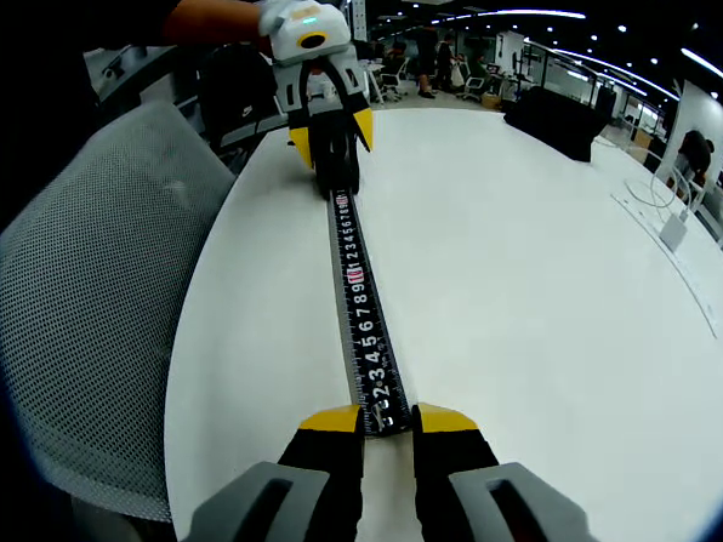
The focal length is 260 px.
> For this image, determine the depth of the spot at pixel (x=425, y=284). Give it in millimetres.
179 mm
> Quick one: the spot at pixel (x=374, y=160) or the spot at pixel (x=496, y=277), which is farther out from the camera?
the spot at pixel (x=374, y=160)
> How far is the spot at pixel (x=461, y=252) from where the picture was taken in millimetres?
196 mm
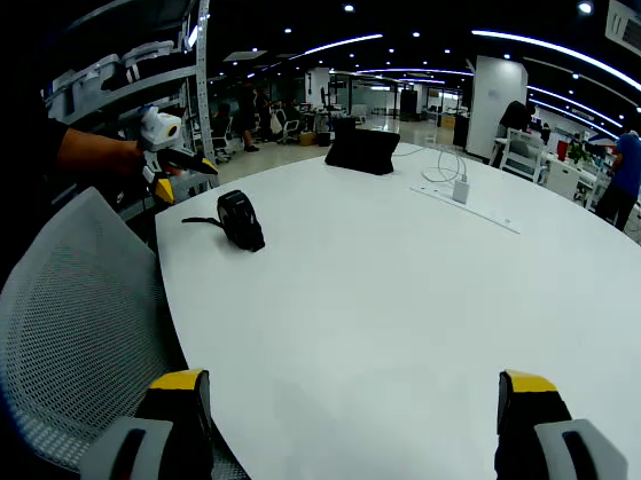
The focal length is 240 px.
> For this image, determine the depth of the spot at pixel (x=165, y=270). Give it in millimetres.
366 mm
> Quick one: the spot at pixel (x=286, y=104) or the spot at pixel (x=403, y=294), which is farther out from the camera?
the spot at pixel (x=286, y=104)
> How far is the spot at pixel (x=438, y=86) from where the picture was taken in millimetres?
4997 mm
